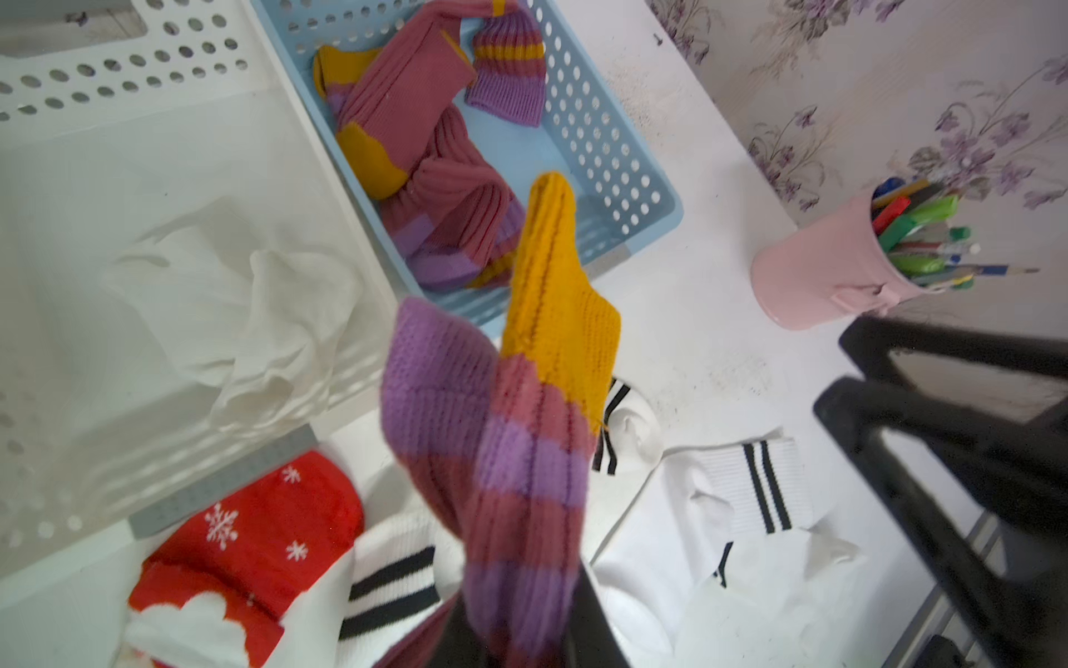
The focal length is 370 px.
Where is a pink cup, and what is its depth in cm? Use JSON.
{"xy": [825, 274], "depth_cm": 32.5}
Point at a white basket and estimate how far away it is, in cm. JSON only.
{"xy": [153, 123], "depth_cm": 28.7}
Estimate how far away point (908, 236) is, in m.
0.276
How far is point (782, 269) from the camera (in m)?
0.364
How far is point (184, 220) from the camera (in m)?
0.277
